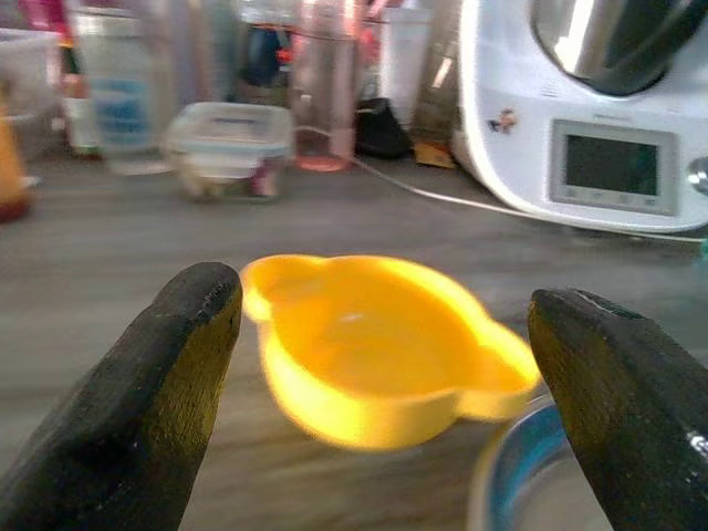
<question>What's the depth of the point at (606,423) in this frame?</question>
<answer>2.8 inches</answer>
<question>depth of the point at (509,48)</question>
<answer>18.1 inches</answer>
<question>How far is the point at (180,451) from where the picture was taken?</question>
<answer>2.7 inches</answer>
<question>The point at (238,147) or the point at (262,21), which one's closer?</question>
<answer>The point at (238,147)</answer>
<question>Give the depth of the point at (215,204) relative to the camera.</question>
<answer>16.5 inches</answer>
